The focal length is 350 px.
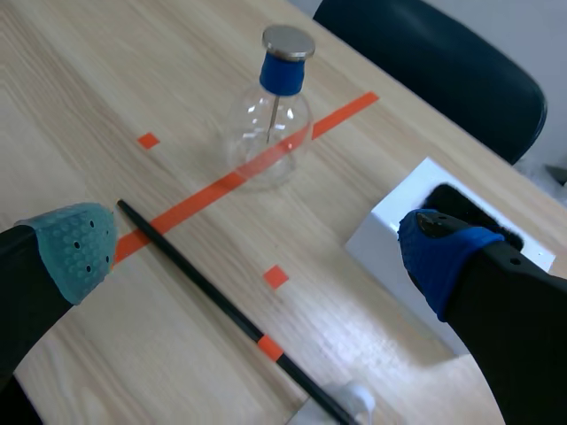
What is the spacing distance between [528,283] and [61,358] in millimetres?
319

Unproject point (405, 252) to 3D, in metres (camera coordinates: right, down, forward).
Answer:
(0.036, 0.013, 0.109)

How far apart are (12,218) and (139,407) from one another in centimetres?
21.1

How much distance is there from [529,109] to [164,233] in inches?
21.30

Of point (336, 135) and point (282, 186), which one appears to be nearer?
point (282, 186)

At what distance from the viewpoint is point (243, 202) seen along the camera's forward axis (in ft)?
1.249

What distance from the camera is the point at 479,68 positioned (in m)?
0.546

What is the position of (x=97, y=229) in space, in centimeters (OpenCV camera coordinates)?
(-5.7, 0.6, 10.2)

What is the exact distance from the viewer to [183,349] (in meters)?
0.290

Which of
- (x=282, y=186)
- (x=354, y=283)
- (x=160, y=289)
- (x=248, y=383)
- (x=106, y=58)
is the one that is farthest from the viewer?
(x=106, y=58)

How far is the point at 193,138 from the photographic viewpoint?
16.30 inches

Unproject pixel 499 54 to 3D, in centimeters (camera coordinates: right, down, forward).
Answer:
(33.4, -24.9, 54.4)

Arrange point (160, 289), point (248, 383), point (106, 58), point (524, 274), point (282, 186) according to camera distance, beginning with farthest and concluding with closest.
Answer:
point (106, 58) → point (282, 186) → point (160, 289) → point (248, 383) → point (524, 274)

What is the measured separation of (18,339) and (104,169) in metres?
0.326

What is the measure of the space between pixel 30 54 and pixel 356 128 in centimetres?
43.2

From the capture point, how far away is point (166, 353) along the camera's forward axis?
11.25 inches

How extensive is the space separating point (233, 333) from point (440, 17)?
0.592 meters

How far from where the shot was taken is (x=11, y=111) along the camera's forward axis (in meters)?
0.381

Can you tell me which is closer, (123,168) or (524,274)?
(524,274)

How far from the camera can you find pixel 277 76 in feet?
0.999

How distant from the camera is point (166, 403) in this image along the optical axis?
0.876 ft

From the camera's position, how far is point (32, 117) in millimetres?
383

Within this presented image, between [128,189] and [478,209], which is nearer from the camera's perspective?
[478,209]
